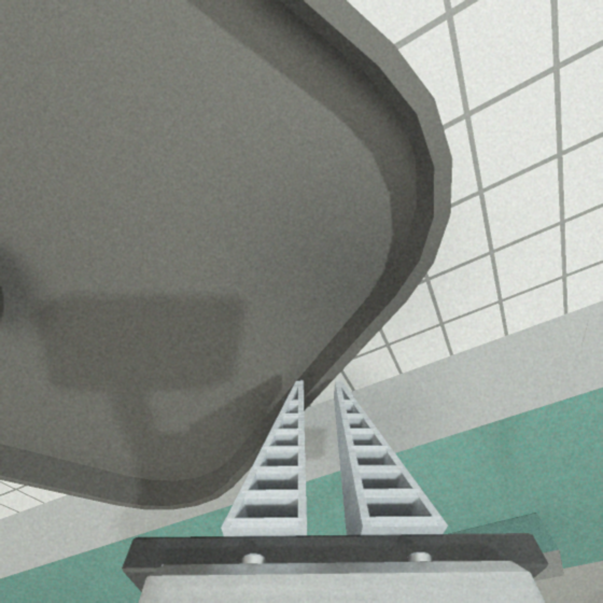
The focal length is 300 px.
The z-distance from the camera to the point at x=317, y=348 is 12.9 cm.
The estimated distance from the point at x=470, y=160 to the point at x=159, y=356 is 13.7 cm.
The point at x=470, y=160 has a depth from the camera of 9.4 cm.
Of the point at x=159, y=356 and the point at x=587, y=414, the one sitting further away is the point at x=587, y=414.
